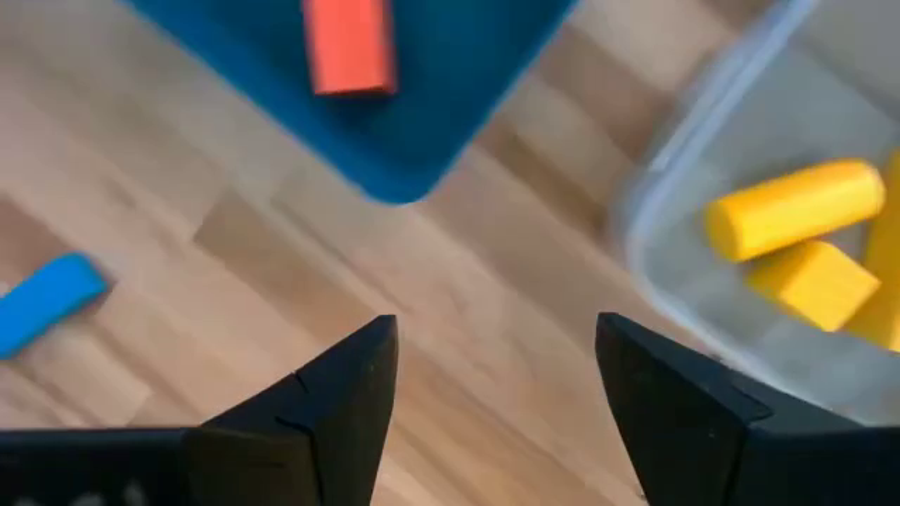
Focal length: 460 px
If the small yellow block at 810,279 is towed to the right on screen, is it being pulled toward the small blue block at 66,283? no
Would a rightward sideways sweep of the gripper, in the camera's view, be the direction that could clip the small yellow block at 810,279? yes
